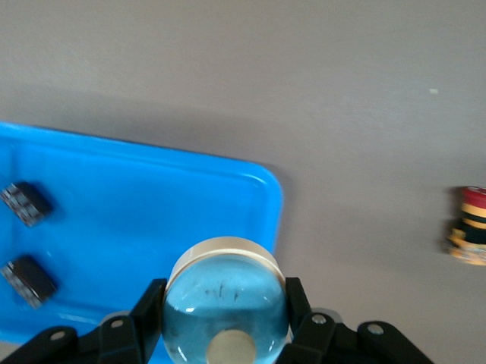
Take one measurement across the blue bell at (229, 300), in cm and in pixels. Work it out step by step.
Real size ~ 5.5 cm
Edge pixels: (163, 300), (285, 300)
Size in the image = 285 - 163 = 122 px
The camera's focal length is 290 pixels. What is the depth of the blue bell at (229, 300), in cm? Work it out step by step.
Distance from the camera = focal length * real size / size in the image = 290 * 5.5 / 122 = 13.1 cm
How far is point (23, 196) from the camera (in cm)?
31.7
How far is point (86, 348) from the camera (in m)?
0.104
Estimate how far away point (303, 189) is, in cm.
32.5
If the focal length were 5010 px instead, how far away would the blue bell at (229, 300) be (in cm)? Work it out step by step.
Distance from the camera = focal length * real size / size in the image = 5010 * 5.5 / 122 = 225.9 cm
